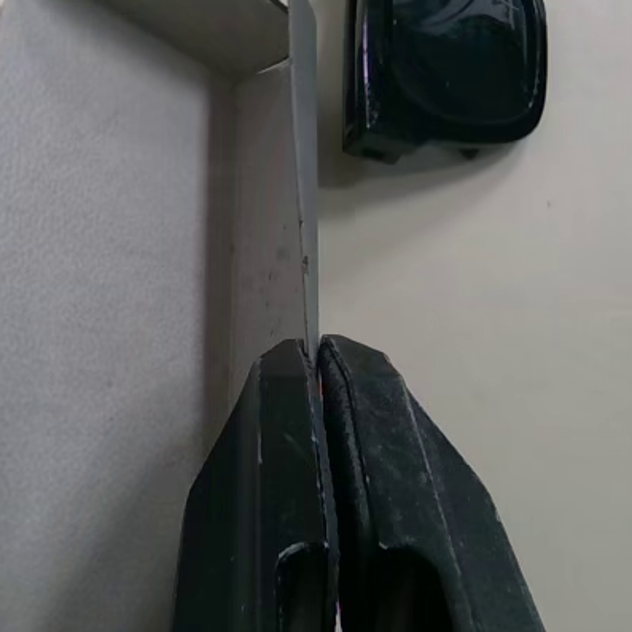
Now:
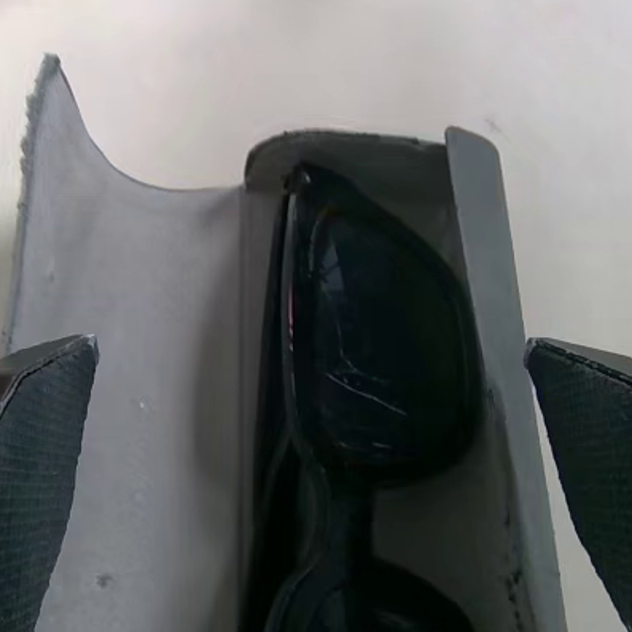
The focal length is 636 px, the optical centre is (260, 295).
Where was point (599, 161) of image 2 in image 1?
[626, 9]
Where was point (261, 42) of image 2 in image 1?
out of view
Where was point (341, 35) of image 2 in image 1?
out of view
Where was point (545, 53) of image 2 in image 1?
out of view
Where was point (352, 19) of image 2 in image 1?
out of view
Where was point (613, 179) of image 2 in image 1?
out of view
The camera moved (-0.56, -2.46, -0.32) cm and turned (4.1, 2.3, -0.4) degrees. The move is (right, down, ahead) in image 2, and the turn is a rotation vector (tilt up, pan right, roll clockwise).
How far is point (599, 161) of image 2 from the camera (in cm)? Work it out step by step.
Same point in image 1: (626, 9)
Lens distortion: small
Without the rotation = (626, 9) rotated by (-4.1, -2.3, 0.4) degrees = (585, 70)
Shift in y = 70 − 161 = -91 px
Pixels from centre = 70 − 295 = -225 px
Depth = (focal length × move down − pixels from centre × move ahead) ÷ shift = (636 × (-2.46) − (-225) × (-0.32)) ÷ (-91) = (-1564.56 − 72) ÷ (-91) = -1636.56 ÷ (-91) = 18.0 cm
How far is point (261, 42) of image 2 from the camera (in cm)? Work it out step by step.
Same point in image 1: out of view, so can't triangulate
Estimated depth ≈ 17.8 cm
